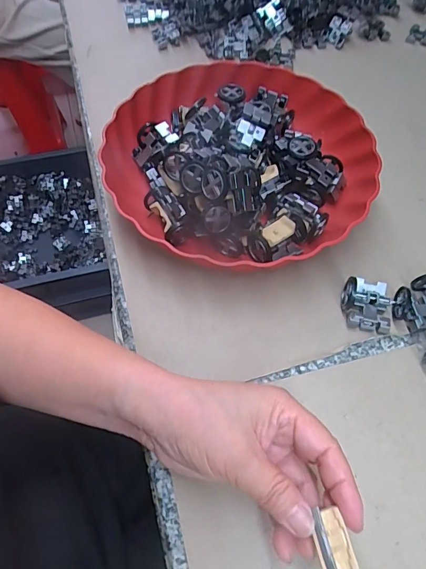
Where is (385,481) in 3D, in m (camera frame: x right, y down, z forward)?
(0.119, 0.136, 0.280)

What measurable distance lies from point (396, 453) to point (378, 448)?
0.041 feet

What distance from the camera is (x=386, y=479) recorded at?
0.28 metres

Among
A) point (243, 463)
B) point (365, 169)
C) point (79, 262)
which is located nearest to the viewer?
point (243, 463)

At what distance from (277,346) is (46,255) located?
98.7 cm

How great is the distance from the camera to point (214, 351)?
0.32 meters

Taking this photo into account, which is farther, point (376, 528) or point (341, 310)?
point (341, 310)

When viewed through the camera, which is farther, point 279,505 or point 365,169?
point 365,169

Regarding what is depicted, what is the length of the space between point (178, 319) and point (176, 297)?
20 millimetres

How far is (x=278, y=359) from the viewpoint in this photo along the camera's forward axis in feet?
1.04

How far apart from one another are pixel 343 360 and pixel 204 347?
111mm

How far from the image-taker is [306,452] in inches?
9.01

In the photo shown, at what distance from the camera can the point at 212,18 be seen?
53.1 centimetres

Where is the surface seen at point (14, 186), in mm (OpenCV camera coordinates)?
(-589, -290, 1202)

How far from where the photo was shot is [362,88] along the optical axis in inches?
20.69

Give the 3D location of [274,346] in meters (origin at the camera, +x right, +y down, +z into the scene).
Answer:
(0.049, 0.049, 0.319)

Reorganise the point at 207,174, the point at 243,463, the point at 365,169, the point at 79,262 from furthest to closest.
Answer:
the point at 79,262 → the point at 365,169 → the point at 207,174 → the point at 243,463

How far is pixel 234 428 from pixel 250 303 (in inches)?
5.07

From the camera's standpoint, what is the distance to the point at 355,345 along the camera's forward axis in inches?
12.93

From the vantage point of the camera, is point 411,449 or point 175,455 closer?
point 175,455

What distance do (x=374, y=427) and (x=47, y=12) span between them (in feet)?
4.04

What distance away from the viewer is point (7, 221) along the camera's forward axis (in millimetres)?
1178

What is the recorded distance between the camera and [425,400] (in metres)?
0.31
